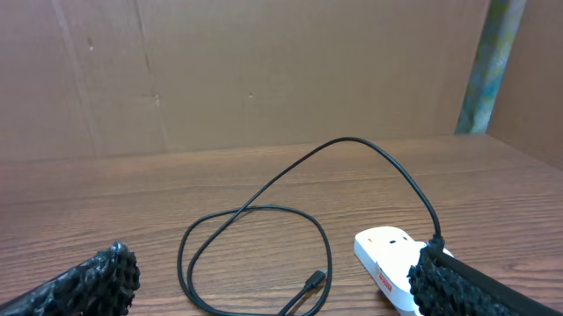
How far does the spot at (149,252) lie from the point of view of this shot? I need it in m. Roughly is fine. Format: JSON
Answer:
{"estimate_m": 0.36}
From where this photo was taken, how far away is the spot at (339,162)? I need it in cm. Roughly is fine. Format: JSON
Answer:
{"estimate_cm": 56}
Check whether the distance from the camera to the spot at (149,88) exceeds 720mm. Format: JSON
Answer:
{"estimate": false}
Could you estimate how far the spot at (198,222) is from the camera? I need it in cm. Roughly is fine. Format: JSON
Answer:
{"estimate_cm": 41}
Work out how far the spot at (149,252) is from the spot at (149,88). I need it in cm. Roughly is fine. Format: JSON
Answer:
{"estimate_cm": 35}
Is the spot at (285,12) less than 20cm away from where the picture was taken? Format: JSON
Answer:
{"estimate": false}
